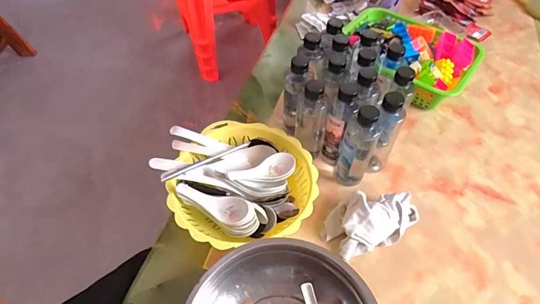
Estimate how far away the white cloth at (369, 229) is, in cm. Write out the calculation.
Edge pixels: (322, 239), (415, 205)
True size ≈ 16.6 cm
Size in the image = √((415 - 322)² + (239 - 205)²) = 99 px
Focal length ≈ 350 px
Distance = focal length · true size / size in the image = 350 · 16.6 / 99 = 58.7 cm
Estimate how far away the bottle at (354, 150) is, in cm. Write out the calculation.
Edge pixels: (372, 105), (343, 185)
True size ≈ 14.8 cm
Size in the image = √((372 - 343)² + (185 - 105)²) = 85 px
Distance = focal length · true size / size in the image = 350 · 14.8 / 85 = 60.9 cm
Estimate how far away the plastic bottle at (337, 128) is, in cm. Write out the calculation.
Edge pixels: (355, 83), (323, 161)
True size ≈ 15.4 cm
Size in the image = √((355 - 323)² + (161 - 83)²) = 84 px
Distance = focal length · true size / size in the image = 350 · 15.4 / 84 = 64.2 cm
